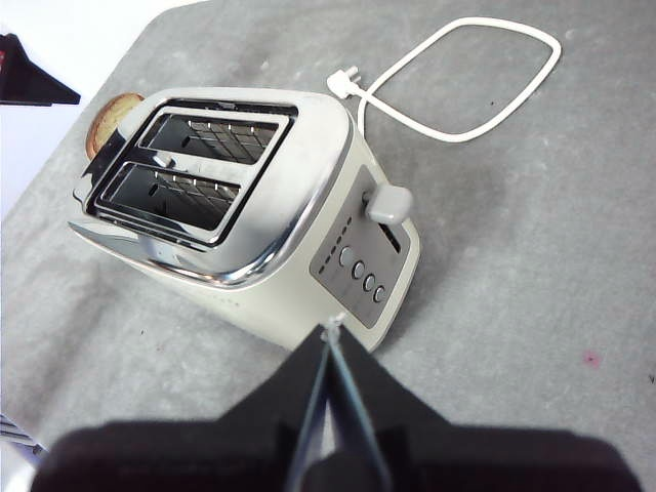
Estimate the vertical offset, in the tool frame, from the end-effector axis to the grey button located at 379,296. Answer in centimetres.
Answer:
down: 9.5
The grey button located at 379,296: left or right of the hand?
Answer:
right
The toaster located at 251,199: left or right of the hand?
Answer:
left
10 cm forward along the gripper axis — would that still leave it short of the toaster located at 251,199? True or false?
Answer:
True.
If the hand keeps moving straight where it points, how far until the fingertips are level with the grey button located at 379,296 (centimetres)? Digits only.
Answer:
20.4
